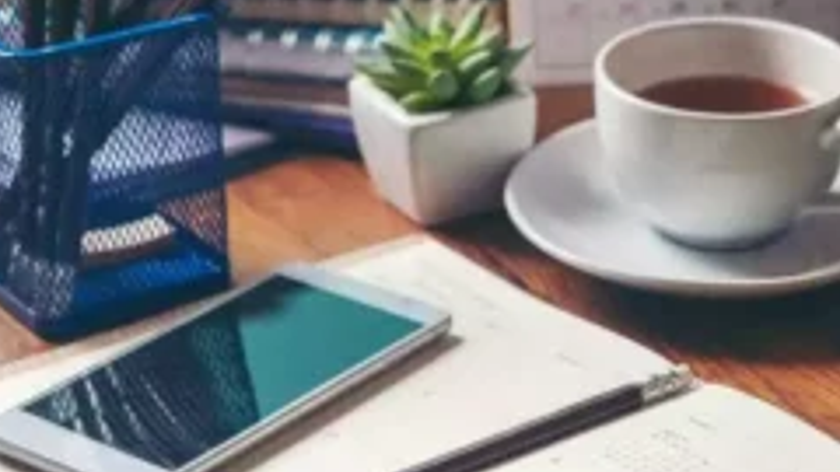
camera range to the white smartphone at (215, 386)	98.4 centimeters.
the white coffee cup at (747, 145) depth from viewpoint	103.2 centimeters.
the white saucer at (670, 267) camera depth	105.7 centimeters.
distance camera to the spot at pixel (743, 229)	105.6 centimeters.
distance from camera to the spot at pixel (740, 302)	106.1 centimeters.
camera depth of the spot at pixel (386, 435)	96.8 centimeters.
